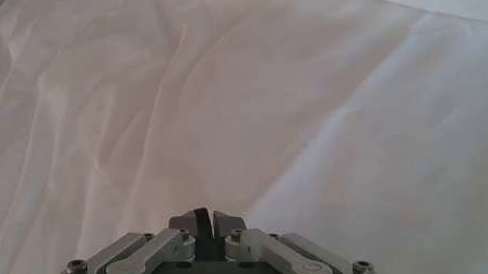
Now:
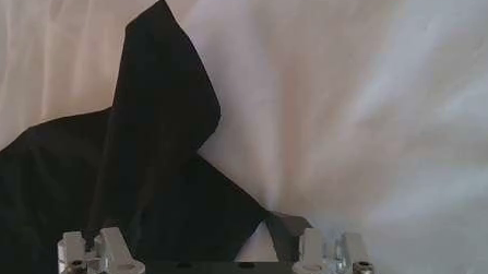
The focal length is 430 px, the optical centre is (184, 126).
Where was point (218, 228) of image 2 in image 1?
out of view
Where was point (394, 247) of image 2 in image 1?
out of view
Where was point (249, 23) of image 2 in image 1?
[320, 241]
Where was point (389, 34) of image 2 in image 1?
out of view
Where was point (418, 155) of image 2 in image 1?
out of view
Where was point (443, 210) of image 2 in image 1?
out of view
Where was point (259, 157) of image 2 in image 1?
out of view
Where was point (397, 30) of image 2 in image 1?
out of view
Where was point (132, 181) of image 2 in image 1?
out of view
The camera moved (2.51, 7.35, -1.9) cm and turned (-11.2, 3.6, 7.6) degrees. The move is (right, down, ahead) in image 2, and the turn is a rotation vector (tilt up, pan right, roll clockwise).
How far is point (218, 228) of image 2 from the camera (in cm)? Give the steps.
In image 1: out of view, so can't triangulate
Estimated depth ~ 22.5 cm
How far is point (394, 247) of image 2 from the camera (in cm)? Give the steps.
In image 1: out of view, so can't triangulate
Estimated depth ~ 17.9 cm
